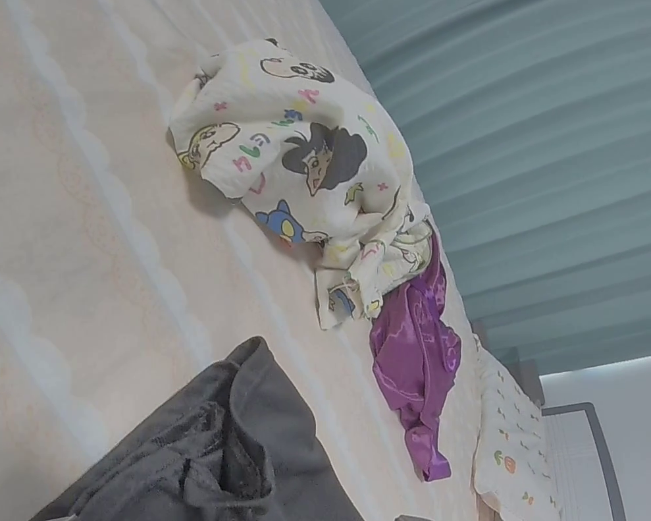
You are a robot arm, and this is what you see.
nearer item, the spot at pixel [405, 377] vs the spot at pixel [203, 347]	The spot at pixel [203, 347]
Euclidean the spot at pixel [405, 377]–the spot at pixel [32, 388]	357 millimeters
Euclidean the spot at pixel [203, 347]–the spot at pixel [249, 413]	45 millimeters
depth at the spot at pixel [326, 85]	218 millimeters
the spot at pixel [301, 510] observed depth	180 millimeters
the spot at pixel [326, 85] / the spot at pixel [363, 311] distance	174 millimeters
